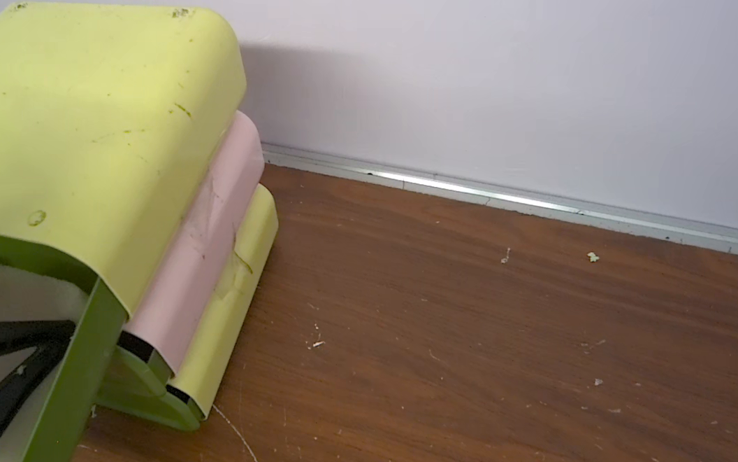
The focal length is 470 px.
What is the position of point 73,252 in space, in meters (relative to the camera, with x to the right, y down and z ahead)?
(-0.147, 0.010, 0.212)

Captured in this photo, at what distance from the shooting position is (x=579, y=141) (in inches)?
17.82

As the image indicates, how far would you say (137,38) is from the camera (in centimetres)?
31.1

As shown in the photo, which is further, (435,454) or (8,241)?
(435,454)

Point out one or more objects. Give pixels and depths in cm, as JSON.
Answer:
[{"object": "open green drawer", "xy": [62, 400], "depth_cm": 19.9}]

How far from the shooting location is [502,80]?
1.400 ft

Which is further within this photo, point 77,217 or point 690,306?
point 690,306

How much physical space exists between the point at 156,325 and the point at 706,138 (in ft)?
1.440

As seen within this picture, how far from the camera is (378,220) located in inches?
21.16

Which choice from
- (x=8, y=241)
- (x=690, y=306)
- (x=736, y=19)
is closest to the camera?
(x=8, y=241)

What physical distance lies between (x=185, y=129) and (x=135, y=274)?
0.092 m

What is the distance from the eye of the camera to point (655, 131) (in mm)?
431

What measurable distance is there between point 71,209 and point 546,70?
36.5cm

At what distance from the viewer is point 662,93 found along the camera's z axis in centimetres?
40.7

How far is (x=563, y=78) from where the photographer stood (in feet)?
1.356

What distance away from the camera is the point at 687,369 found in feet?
1.451

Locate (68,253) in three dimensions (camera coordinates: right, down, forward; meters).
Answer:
(-0.149, 0.011, 0.212)

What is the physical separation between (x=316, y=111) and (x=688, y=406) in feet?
1.313
